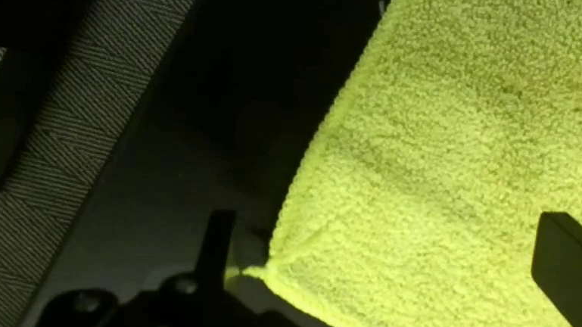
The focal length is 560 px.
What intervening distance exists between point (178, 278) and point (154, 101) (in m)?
0.073

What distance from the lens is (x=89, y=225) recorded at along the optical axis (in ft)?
0.574

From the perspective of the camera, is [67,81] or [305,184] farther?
[67,81]

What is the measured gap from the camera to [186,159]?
0.176 m

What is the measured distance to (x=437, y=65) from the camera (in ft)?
0.592

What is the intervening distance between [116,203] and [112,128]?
0.674 meters

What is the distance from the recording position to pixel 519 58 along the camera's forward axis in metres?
0.183

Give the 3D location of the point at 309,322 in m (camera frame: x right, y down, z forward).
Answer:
(0.006, 0.054, 0.188)

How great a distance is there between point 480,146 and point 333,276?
0.066m

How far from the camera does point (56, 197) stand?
2.713 ft

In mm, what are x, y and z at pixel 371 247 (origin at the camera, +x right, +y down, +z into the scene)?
(27, 29, 189)

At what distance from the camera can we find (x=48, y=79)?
0.791 meters

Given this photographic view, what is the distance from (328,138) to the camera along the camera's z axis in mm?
181

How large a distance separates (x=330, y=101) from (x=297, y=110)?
1.1cm

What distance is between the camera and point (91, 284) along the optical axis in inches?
7.03

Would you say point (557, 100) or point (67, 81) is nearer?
point (557, 100)

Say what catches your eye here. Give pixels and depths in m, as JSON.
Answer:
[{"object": "towel", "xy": [516, 105], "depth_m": 0.185}]
